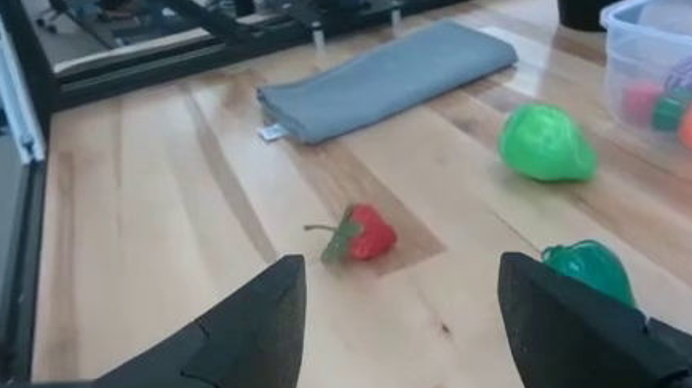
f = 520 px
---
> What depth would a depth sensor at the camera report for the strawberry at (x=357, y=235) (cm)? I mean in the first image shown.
About 29.4 centimeters from the camera.
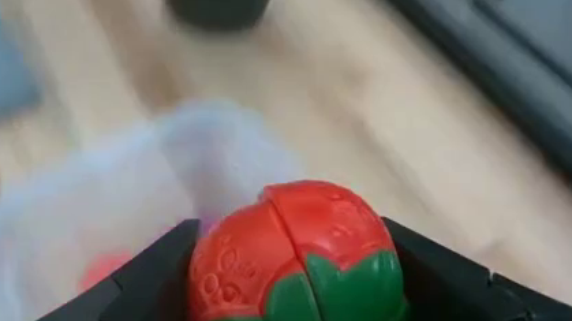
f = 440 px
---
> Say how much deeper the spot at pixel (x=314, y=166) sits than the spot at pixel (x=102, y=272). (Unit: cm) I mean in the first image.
7.0 centimeters farther.
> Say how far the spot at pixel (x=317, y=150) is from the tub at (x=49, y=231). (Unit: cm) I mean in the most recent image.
They're about 17.7 centimeters apart.
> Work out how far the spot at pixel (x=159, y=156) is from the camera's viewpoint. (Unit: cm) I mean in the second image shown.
It's 18.2 centimeters away.
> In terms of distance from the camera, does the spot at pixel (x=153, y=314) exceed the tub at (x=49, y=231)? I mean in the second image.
No.
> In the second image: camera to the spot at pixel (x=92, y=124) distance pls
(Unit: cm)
Depth: 27.3 centimeters.
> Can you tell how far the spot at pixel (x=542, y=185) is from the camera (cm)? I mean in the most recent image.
That's 31.1 centimeters.
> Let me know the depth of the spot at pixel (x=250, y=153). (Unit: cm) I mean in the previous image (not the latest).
Depth: 43.1 centimeters.
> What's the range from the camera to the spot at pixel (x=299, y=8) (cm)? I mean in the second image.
Approximately 36.9 centimeters.
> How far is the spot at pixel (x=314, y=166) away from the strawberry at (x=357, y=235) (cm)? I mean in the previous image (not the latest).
It comes to 12.1 centimeters.
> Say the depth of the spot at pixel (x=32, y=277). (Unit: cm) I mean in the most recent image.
I'd say 15.9 centimeters.
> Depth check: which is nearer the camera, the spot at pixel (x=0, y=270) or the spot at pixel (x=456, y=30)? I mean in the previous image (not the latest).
It's the spot at pixel (x=0, y=270).
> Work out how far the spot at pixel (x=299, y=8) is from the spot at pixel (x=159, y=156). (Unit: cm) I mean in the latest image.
approx 23.3 centimeters
